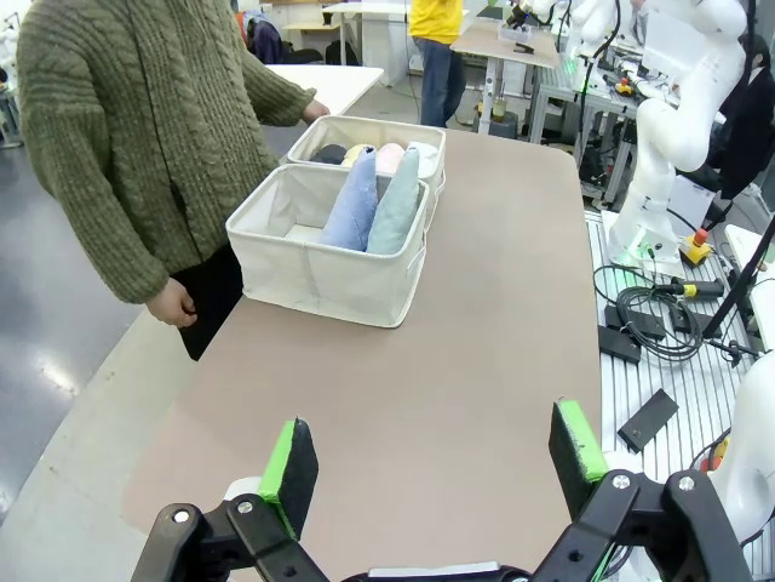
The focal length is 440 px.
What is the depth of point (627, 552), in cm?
50.6
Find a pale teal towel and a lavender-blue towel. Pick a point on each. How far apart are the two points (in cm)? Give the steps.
Pale teal towel: pixel (395, 204), depth ≈ 66.2 cm
Lavender-blue towel: pixel (351, 201), depth ≈ 68.1 cm
Difference across the image ≈ 6.9 cm
Depth difference = 68.1 - 66.2 = 1.9 cm
Straight-line distance = √(difference across the image² + depth difference²) = √(6.9² + 1.9²) = 7.2 cm
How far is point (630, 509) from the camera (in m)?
0.082
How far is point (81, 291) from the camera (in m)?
1.974
